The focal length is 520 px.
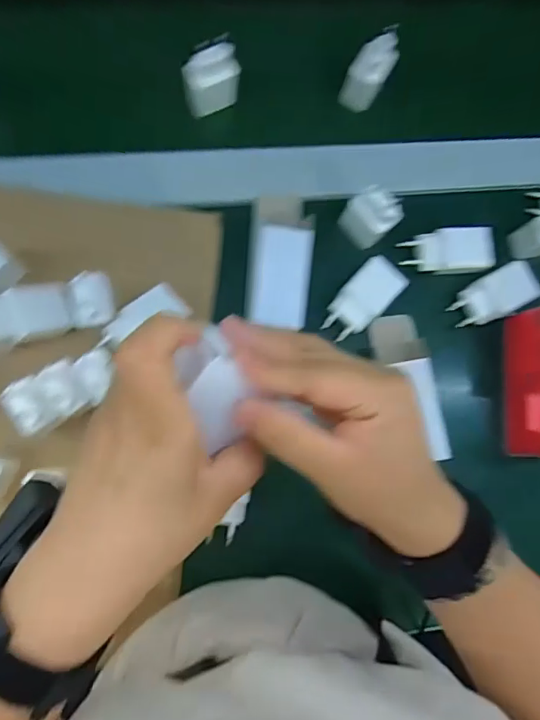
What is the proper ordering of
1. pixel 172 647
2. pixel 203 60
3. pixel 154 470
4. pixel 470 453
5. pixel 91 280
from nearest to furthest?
pixel 154 470, pixel 172 647, pixel 91 280, pixel 203 60, pixel 470 453

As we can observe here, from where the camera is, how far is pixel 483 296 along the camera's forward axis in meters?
0.48

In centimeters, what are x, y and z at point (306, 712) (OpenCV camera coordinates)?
(1.6, 15.0, 22.2)

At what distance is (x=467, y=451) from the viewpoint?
510mm

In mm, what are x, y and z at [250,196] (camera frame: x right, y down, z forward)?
(-19, -157, 500)

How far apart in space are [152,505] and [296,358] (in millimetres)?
88

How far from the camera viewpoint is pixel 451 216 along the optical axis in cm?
49.1

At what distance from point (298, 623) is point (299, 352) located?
19.9 cm

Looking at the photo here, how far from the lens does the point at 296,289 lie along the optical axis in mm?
452

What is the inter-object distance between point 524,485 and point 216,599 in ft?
1.00

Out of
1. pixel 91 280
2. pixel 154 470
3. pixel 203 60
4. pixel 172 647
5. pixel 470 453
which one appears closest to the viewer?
pixel 154 470

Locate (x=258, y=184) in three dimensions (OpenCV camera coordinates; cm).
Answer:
(-1.1, -16.7, 49.4)

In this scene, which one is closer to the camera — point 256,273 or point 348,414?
point 348,414

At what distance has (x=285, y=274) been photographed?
454 millimetres

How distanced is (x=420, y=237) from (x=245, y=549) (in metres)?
0.33

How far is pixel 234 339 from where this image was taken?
239mm

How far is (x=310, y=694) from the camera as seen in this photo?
0.24m

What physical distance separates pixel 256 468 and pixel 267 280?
237mm

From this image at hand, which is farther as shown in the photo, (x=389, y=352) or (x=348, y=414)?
(x=389, y=352)

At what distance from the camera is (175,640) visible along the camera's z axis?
33.6cm

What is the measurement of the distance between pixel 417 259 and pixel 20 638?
1.388 feet

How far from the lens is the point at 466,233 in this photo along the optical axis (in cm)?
48.5
